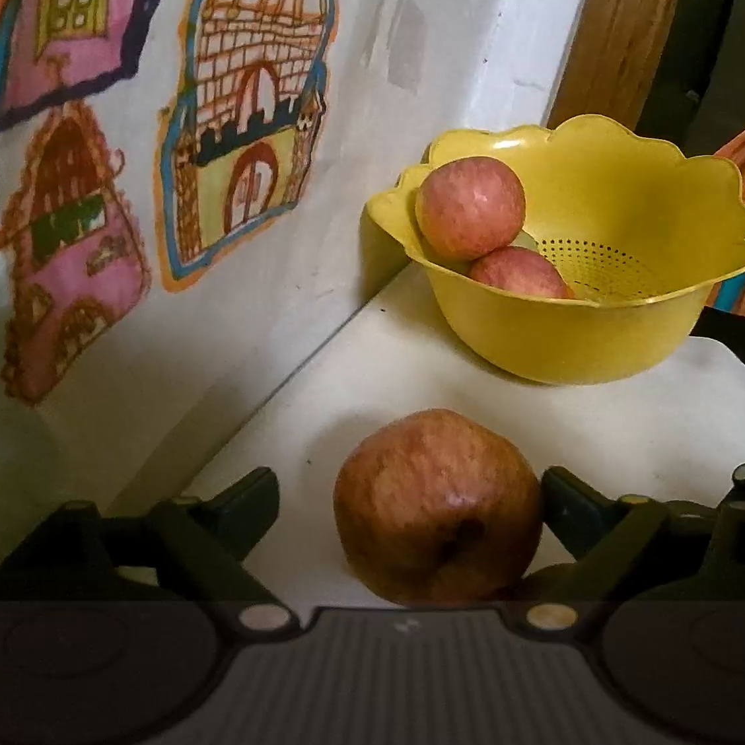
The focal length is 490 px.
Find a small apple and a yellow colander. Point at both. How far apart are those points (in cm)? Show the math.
Small apple: pixel (438, 520), depth ≈ 12.3 cm
Yellow colander: pixel (640, 227), depth ≈ 30.8 cm
Difference across the image ≈ 20.5 cm
Depth difference = 30.8 - 12.3 = 18.5 cm
Total distance = √(difference across the image² + depth difference²) = √(20.5² + 18.5²) = 27.6 cm
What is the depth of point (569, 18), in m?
0.327
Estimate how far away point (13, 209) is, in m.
0.064
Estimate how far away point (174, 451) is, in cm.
15.0
